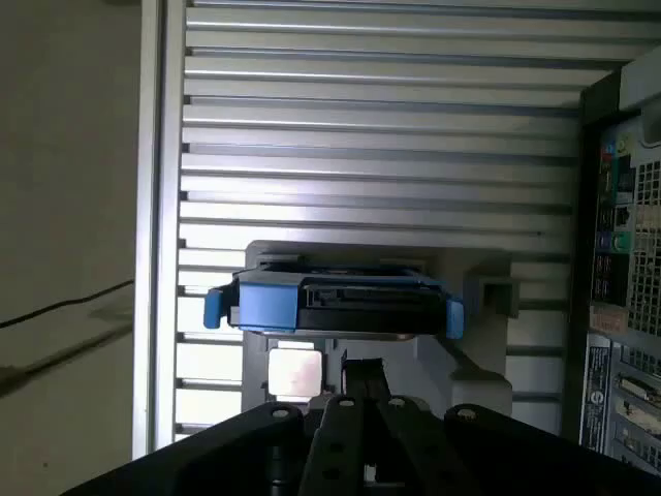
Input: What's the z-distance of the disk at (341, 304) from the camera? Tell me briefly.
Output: I'd estimate 0.184 m.
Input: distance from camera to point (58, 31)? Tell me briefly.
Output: 1.118 m, roughly.
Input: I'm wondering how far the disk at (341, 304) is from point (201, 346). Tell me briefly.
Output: That's roughly 0.199 m.
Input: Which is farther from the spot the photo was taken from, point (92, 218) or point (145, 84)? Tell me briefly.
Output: Point (92, 218) is further.
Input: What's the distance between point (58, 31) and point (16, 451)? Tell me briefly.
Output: Just about 1.188 m.
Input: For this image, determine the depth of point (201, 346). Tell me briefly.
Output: Roughly 0.340 m from the viewpoint.
